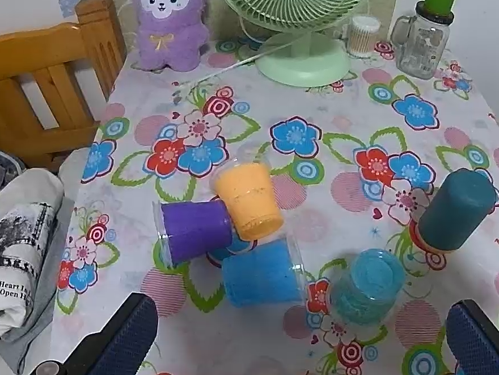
Which way must the blue cup at (x=269, y=273) move to reach the purple cup at (x=190, y=229), left or right?
a) left
b) right
=> a)
Quick check: is the blue cup at (x=269, y=273) too wide for fingers that open to 0.2 m?
a) No
b) Yes
=> a)
